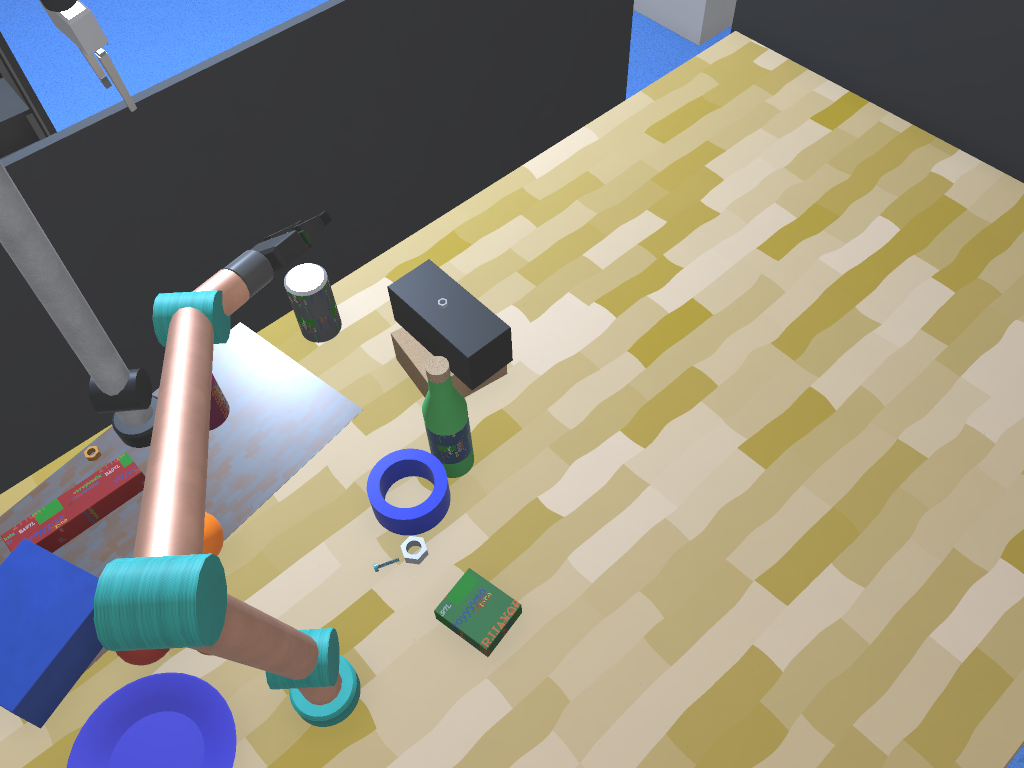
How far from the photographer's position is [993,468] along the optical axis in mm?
1235

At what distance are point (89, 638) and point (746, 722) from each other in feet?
2.677

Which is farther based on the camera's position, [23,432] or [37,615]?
[23,432]

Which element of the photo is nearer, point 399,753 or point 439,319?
point 399,753

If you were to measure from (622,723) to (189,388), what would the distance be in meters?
0.637

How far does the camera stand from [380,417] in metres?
1.321

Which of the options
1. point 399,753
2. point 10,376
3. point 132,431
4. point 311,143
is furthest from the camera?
point 311,143

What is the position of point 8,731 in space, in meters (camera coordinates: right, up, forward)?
(-0.617, -0.426, 1.073)

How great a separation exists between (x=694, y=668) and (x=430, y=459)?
44.1 cm

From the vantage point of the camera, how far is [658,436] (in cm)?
128.5

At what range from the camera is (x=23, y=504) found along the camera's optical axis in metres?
1.255

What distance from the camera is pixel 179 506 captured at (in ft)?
2.195

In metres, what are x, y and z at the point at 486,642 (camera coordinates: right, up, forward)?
(-0.032, -0.321, 1.086)

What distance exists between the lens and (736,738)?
1.039 meters

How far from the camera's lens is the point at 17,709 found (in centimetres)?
102.1

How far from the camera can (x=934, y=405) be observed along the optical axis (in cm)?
129.9

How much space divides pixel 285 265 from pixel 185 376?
0.266 metres
